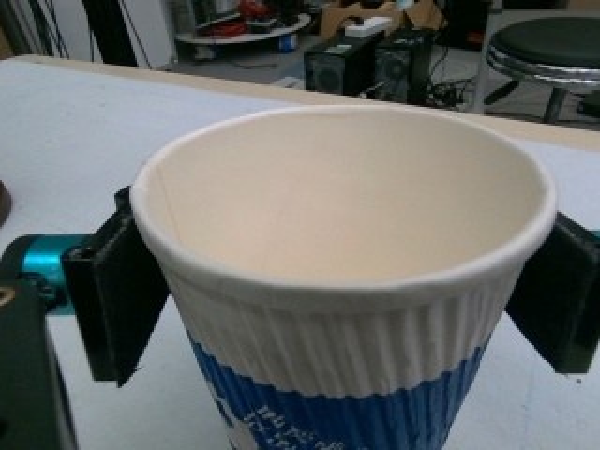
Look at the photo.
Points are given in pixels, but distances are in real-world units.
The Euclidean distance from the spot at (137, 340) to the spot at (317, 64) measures one hundred fifty-four centimetres.
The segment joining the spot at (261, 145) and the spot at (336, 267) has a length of four centimetres.
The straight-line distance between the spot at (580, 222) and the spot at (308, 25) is three hundred twenty centimetres.
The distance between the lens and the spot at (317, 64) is one hundred forty-nine centimetres.
